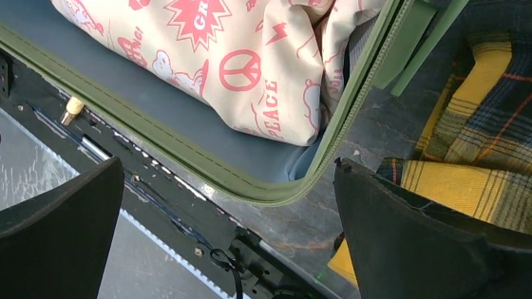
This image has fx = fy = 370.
Is the gripper to the left of the yellow plaid cloth at (488, 168) in the image? Return a boolean.
True
What's the camera depth reading for the yellow plaid cloth at (488, 168)? Round it.
24 cm
